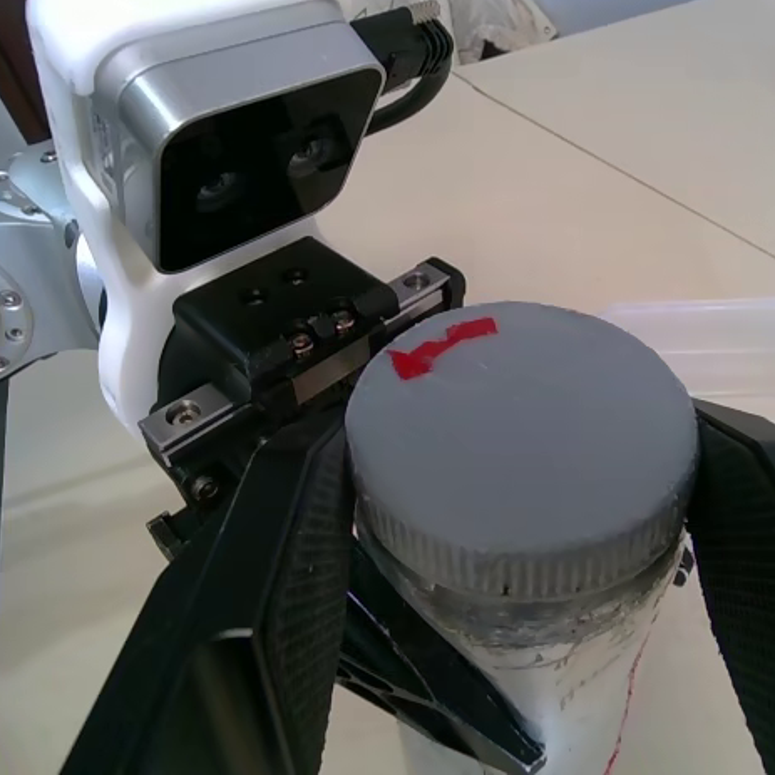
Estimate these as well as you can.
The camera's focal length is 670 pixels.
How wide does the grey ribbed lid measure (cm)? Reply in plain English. Approximately 4.3 cm.
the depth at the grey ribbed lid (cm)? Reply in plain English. About 8.1 cm.
